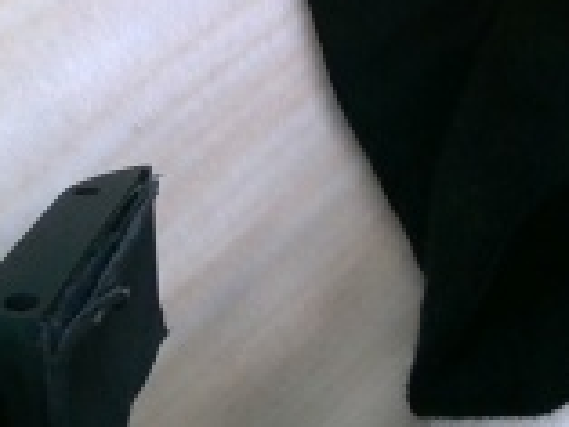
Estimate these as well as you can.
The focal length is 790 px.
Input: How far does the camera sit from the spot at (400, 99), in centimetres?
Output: 13.5 cm
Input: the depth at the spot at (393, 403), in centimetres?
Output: 12.5 cm
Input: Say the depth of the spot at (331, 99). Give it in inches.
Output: 5.3 in
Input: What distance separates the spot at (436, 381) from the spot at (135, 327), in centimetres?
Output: 5.4 cm
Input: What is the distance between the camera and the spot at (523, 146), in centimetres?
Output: 11.5 cm
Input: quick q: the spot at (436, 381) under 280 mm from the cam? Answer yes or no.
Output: Yes
